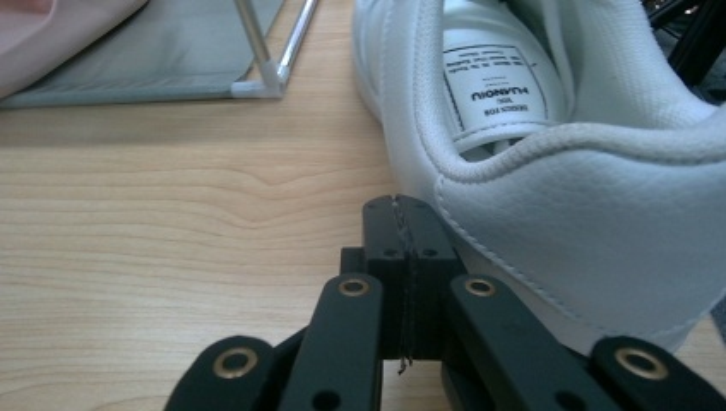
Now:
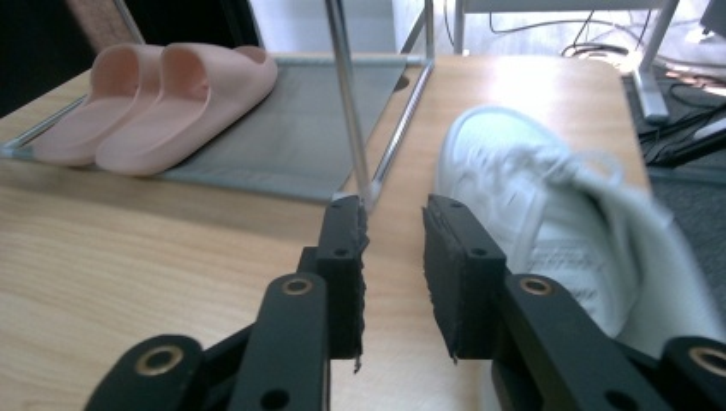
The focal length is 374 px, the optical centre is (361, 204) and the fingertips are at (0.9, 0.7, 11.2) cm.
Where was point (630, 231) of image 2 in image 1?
[566, 32]
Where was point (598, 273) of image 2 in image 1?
[529, 73]
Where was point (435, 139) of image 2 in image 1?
[346, 19]
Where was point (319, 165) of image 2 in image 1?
[214, 62]
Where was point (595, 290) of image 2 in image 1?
[525, 89]
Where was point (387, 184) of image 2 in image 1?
[296, 68]
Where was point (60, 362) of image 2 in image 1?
out of view
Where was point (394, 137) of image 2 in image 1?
[298, 24]
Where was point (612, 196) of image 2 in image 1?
out of view
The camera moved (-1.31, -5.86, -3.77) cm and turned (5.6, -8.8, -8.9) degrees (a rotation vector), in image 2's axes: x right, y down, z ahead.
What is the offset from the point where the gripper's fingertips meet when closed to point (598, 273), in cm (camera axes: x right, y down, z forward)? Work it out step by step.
In image 1: (529, 73)
Lens distortion: small
Without the rotation = (529, 73) rotated by (-5.6, 8.8, 8.9) degrees = (615, 136)
Shift in y = 136 - 273 = -137 px
Pixels from centre = 136 - 204 = -68 px
Depth = (focal length * move down - pixels from centre * move ahead) / shift = (374 * (-5.86) - (-68) * (-3.77)) / (-137) = (-2191.64 - 256.36) / (-137) = -2448 / (-137) = 17.9 cm
Right of the camera ≈ 11.5 cm
Down from the camera ≈ 3.3 cm
Offset = (right, down, depth) - fingertips = (11.5, 3.3, 17.9) - (0.9, 0.7, 11.2) = (10.6, 2.6, 6.7) cm
Between the fingers? no
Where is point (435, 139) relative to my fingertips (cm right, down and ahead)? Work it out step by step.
In image 1: (346, 19)
Lens distortion: small
Without the rotation = (346, 19) rotated by (-5.6, 8.8, 8.9) degrees = (428, 65)
Shift in y = 65 - 139 = -74 px
Pixels from centre = 65 - 204 = -139 px
Depth = (focal length * move down - pixels from centre * move ahead) / shift = (374 * (-5.86) - (-139) * (-3.77)) / (-74) = (-2191.64 - 524.03) / (-74) = -2715.67 / (-74) = 36.7 cm
Right of the camera = (x - centre x) * depth / focal length = (435 - 361) * 36.7 / 374 = 7.3 cm
Down from the camera = (y - centre y) * depth / focal length = (139 - 204) * 36.7 / 374 = -6.4 cm
Offset = (right, down, depth) - fingertips = (7.3, -6.4, 36.7) - (0.9, 0.7, 11.2) = (6.4, -7.1, 25.5) cm
Between the fingers? no
